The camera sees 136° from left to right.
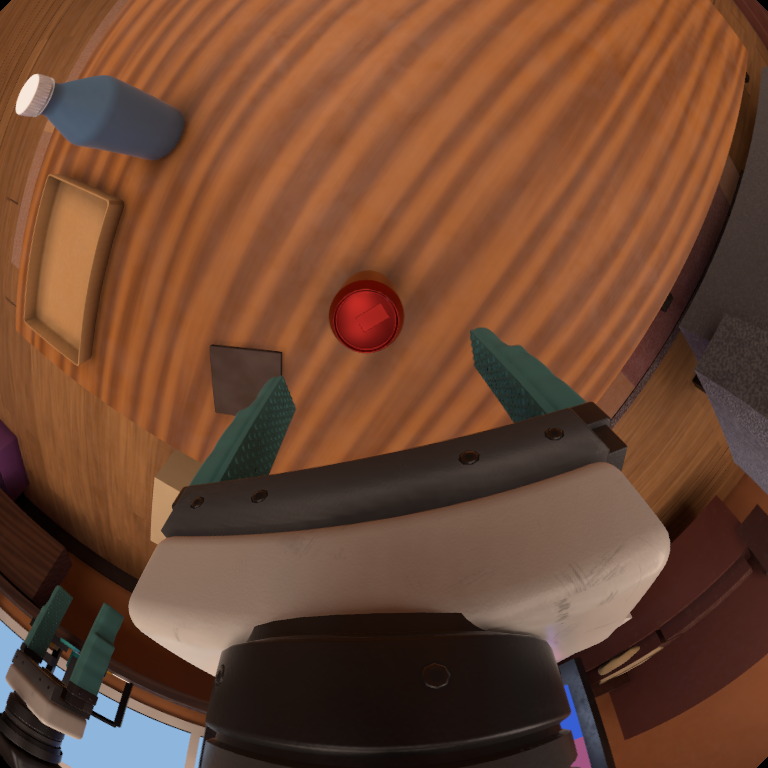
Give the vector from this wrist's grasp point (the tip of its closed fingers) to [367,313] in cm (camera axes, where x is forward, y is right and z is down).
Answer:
(6.5, -1.0, -4.8)

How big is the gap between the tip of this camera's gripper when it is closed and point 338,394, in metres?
0.234

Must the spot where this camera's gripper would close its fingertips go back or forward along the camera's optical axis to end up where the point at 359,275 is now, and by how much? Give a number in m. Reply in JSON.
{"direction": "forward", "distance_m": 0.106}

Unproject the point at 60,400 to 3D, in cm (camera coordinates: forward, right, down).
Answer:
(92.7, -145.4, 7.4)

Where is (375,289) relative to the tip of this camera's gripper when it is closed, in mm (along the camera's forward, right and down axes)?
(60, -4, -67)

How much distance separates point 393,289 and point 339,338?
0.063 m

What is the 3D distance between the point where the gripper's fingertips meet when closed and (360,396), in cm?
23.2

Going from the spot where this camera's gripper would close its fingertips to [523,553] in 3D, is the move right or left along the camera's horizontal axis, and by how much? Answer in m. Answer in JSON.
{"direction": "right", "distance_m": 0.025}

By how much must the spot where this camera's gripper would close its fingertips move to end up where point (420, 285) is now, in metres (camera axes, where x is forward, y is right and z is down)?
(0.171, 0.045, -0.105)

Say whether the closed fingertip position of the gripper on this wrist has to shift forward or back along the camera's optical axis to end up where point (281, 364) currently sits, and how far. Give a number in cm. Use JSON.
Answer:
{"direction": "forward", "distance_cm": 20.0}

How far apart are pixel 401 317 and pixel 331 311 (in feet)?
0.189

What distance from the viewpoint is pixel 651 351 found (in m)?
0.889

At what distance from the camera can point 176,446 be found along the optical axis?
445 mm

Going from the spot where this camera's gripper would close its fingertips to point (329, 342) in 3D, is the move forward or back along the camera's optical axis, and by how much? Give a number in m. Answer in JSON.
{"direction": "forward", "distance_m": 0.197}

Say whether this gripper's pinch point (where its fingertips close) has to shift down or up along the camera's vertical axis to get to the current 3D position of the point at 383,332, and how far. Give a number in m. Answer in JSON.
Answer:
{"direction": "up", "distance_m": 0.034}

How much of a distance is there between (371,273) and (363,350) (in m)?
0.090

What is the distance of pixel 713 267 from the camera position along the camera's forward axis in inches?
21.51

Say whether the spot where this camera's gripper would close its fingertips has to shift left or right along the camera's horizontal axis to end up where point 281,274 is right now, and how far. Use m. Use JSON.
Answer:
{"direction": "left", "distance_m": 0.115}

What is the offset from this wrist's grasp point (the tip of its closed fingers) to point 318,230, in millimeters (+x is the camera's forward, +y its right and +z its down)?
(140, -70, -163)

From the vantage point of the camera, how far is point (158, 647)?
4.116 feet
